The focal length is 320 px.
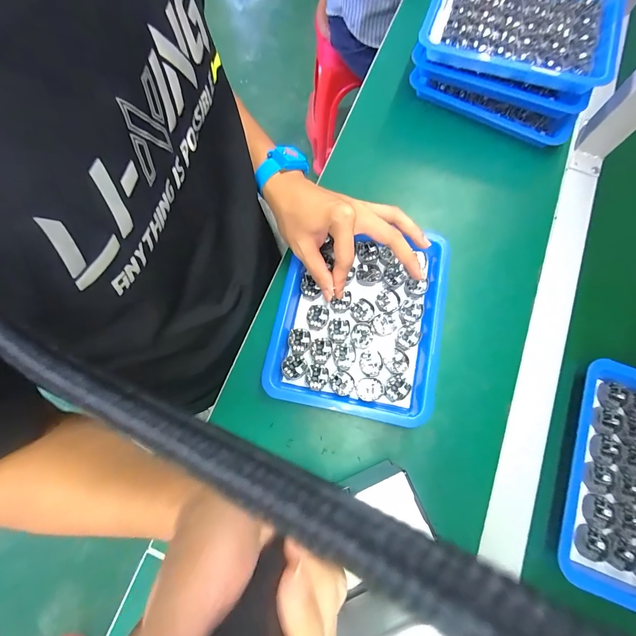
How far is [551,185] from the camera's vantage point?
428mm

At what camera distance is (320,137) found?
3.850ft

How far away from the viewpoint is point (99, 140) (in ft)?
0.564

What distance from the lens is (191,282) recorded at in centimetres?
28.2

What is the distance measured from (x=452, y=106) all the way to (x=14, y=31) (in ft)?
1.564

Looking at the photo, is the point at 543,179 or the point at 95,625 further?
the point at 95,625

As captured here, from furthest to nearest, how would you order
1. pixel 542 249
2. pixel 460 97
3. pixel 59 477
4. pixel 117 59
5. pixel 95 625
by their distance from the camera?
1. pixel 95 625
2. pixel 460 97
3. pixel 542 249
4. pixel 59 477
5. pixel 117 59

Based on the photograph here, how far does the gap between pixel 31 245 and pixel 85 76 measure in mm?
87

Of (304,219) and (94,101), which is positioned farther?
(304,219)

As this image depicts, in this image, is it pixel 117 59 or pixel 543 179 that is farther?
pixel 543 179

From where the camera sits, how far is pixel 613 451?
33.0 centimetres

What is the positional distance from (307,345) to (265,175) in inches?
7.42

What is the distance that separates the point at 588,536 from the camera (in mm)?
309

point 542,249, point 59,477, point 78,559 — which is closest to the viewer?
point 59,477

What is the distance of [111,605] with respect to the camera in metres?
0.943

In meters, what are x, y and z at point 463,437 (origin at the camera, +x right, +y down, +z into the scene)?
(0.151, 0.124, 0.335)

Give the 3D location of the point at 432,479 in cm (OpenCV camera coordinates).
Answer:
(11.2, 15.9, 32.0)

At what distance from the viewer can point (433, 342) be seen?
1.115 feet

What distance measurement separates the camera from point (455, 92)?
1.481 ft

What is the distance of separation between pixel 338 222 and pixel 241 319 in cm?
14.8

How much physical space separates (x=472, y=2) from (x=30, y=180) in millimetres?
540

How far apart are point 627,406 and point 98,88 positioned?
0.517 meters

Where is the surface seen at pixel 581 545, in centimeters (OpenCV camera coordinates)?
(25.1, 21.7, 30.9)
